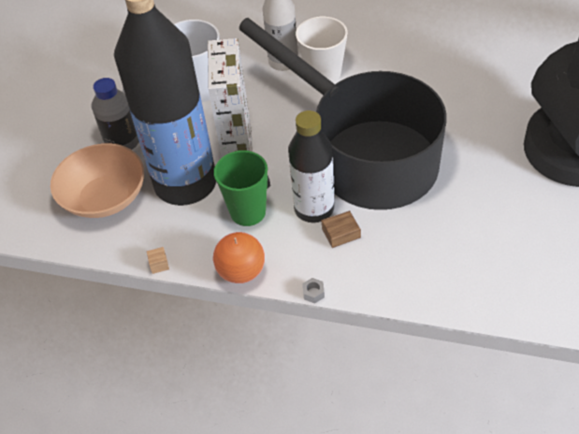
* **distance the cup near (322, 38) to the spot at pixel (163, 430):** 980 mm
* **distance the bottle near (165, 103) to the box near (228, 96):** 87 mm
* **distance the spot at pixel (151, 109) to the spot at pixel (524, 221):** 494 mm
* **distance the spot at pixel (119, 107) to the spot at pixel (276, 130):** 223 mm
* **distance the spot at pixel (124, 102) to the spot at pixel (97, 283):** 1015 mm
* **distance from camera to the box near (228, 96):** 1023 mm
* **the cup near (322, 38) distance from viewpoint:** 1251 mm
* **camera-to-bottle near (165, 103) distance:** 974 mm
